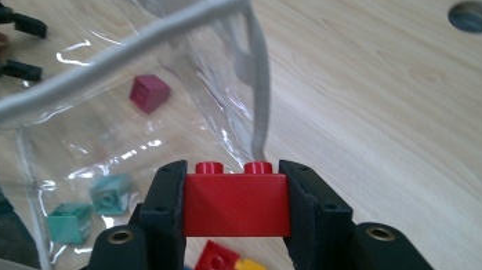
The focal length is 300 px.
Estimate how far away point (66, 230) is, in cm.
28.6
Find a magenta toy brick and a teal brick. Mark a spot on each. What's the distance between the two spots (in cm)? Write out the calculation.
Magenta toy brick: pixel (151, 90), depth ≈ 33.3 cm
Teal brick: pixel (69, 218), depth ≈ 28.2 cm
Difference across the image ≈ 14.9 cm
Depth difference = 33.3 − 28.2 = 5.1 cm
Total distance = √(difference across the image² + depth difference²) = √(14.9² + 5.1²) = 15.7 cm
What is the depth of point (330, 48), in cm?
34.5
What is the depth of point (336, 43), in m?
0.347
